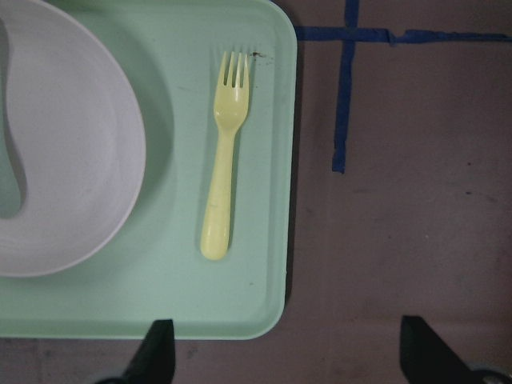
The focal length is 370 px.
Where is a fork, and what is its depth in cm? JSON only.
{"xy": [232, 94], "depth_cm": 27.7}
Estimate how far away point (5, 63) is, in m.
0.27
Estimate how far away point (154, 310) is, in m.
0.31
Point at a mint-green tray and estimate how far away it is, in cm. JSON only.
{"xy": [152, 274], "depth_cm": 30.6}
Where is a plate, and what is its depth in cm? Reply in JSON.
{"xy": [75, 127], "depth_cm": 28.0}
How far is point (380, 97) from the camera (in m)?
0.28
